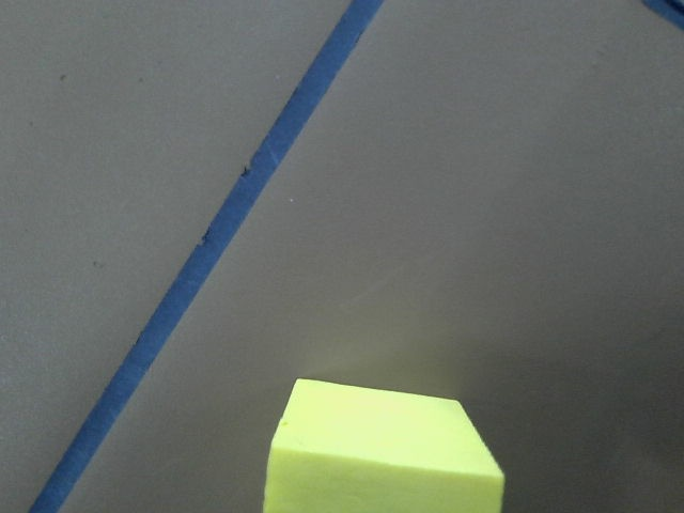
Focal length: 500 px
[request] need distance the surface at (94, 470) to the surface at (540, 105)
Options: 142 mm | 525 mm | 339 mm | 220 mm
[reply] 220 mm
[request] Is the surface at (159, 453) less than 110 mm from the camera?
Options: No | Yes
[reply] No
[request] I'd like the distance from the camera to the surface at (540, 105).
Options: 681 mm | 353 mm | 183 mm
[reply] 183 mm
